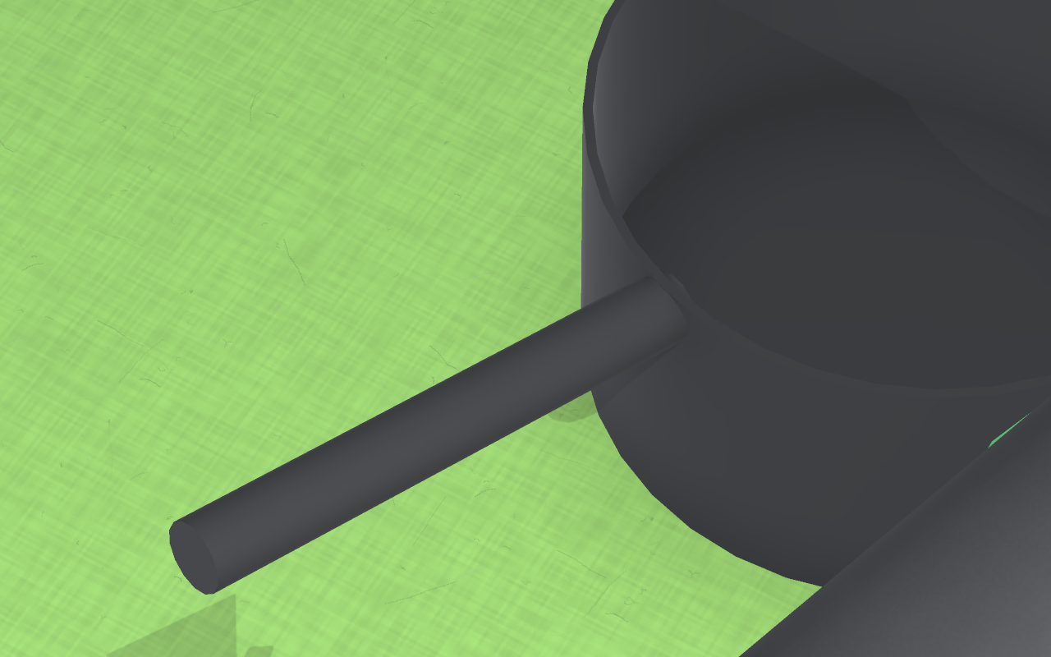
distance from camera to pixel 339,514: 1.06 m
camera range to pixel 560,255: 1.27 m
pixel 553,115 depth from viewpoint: 1.30 m
pixel 865,519 distance from viewpoint: 1.16 m
pixel 643,136 depth (from camera): 1.26 m
pixel 865,519 to pixel 810,335 straight line: 0.10 m
